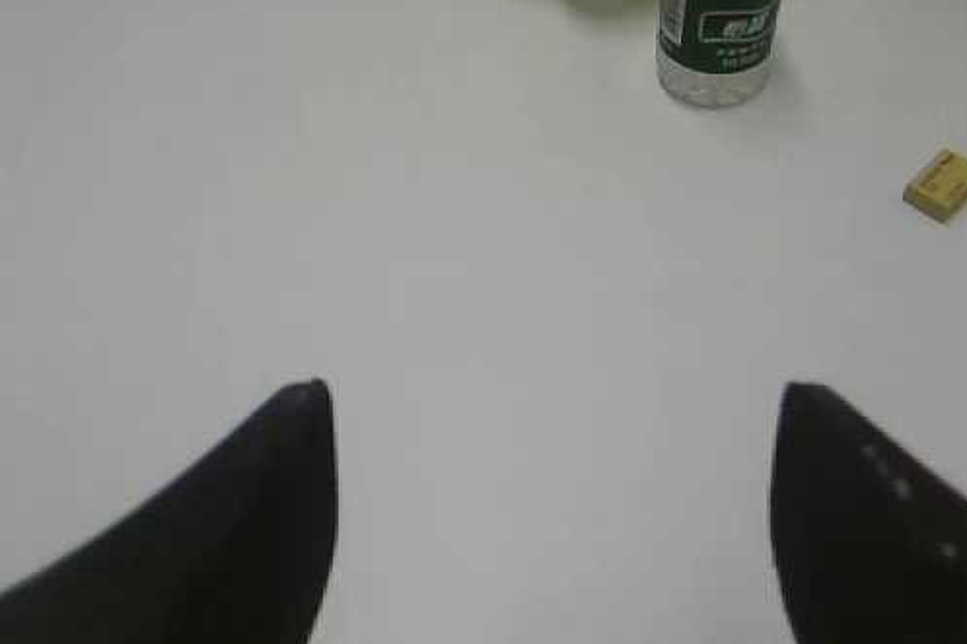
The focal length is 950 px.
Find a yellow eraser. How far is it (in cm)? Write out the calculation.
Location: (950, 179)
Endpoints: (921, 209), (966, 160)
Size in the image = √((966 - 921)² + (209 - 160)²) = 67 px
Real size ≈ 3.3 cm
Distance from the camera = focal length · real size / size in the image = 950 · 3.3 / 67 = 46.8 cm
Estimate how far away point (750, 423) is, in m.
0.382
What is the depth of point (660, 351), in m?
0.405
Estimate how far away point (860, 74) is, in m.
0.509
